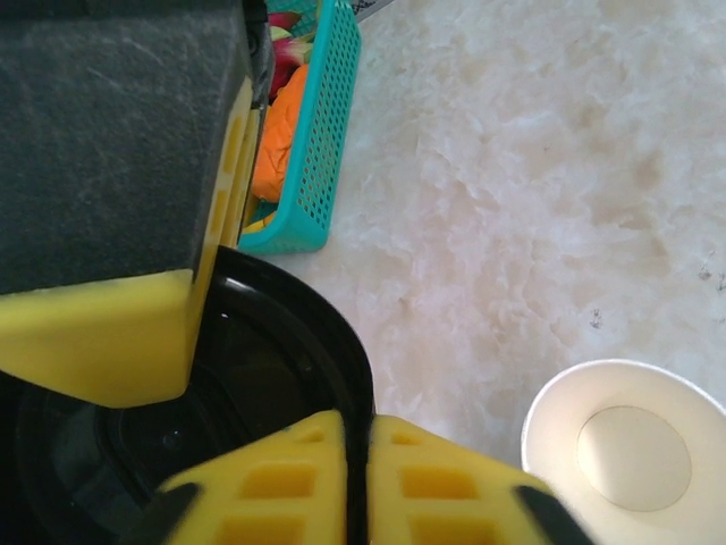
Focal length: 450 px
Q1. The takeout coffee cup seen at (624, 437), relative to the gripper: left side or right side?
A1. Should be right.

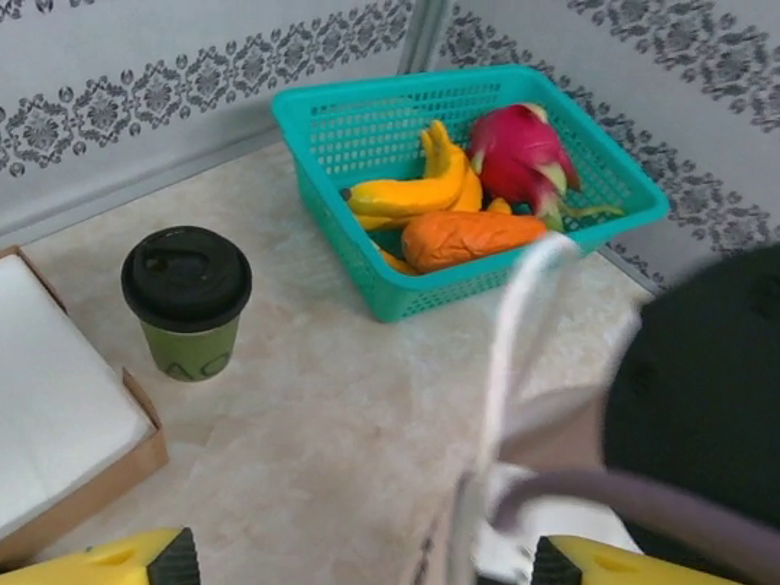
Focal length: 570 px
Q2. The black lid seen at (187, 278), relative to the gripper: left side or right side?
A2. Should be left.

